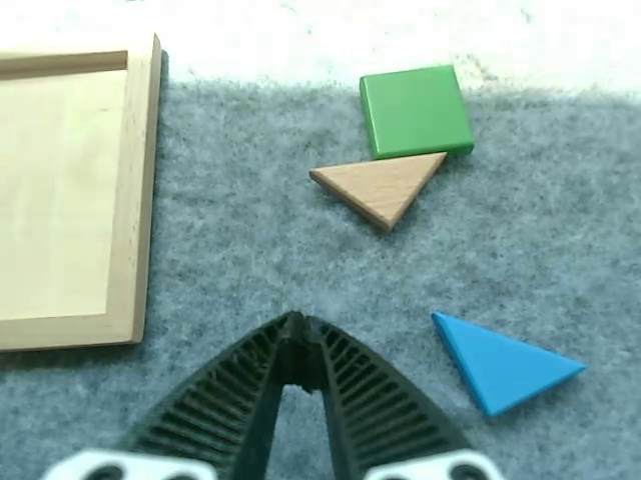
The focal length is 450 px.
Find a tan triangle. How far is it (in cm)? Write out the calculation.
Location: (379, 189)
Endpoints: (377, 160), (386, 230)
Size in the image = sqrt((386 - 377)**2 + (230 - 160)**2) = 71 px
Actual size ~ 2.5 cm
Depth = focal length * actual size / size in the image = 450 * 2.5 / 71 = 15.8 cm
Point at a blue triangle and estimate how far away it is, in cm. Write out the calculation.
Location: (504, 370)
Endpoints: (484, 410), (509, 338)
Size in the image = sqrt((509 - 484)**2 + (410 - 338)**2) = 76 px
Actual size ~ 2.3 cm
Depth = focal length * actual size / size in the image = 450 * 2.3 / 76 = 13.6 cm
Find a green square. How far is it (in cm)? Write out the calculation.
Location: (415, 107)
Endpoints: (366, 120), (465, 107)
Size in the image = sqrt((465 - 366)**2 + (120 - 107)**2) = 100 px
Actual size ~ 3.6 cm
Depth = focal length * actual size / size in the image = 450 * 3.6 / 100 = 16.2 cm
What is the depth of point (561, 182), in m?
0.162
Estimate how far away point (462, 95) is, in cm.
17.5
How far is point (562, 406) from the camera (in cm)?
14.1
